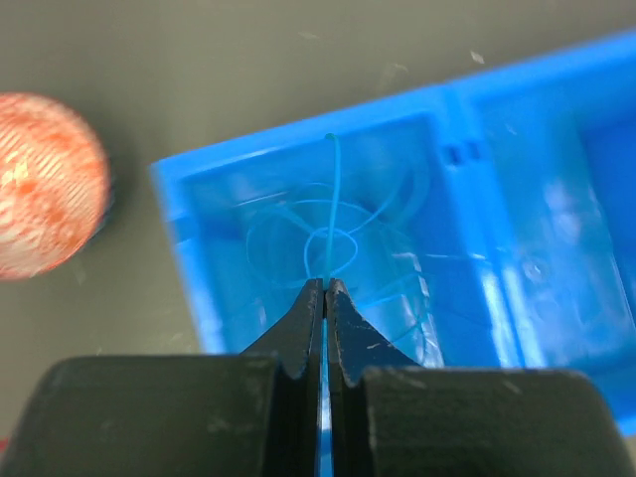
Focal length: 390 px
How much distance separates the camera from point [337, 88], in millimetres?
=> 307 millimetres
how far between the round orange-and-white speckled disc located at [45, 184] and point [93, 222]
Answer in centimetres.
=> 6.9 centimetres
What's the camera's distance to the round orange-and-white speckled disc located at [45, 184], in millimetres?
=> 283 millimetres
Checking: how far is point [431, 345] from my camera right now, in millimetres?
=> 299 millimetres
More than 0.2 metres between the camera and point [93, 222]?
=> yes
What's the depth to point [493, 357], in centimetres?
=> 19.8 centimetres
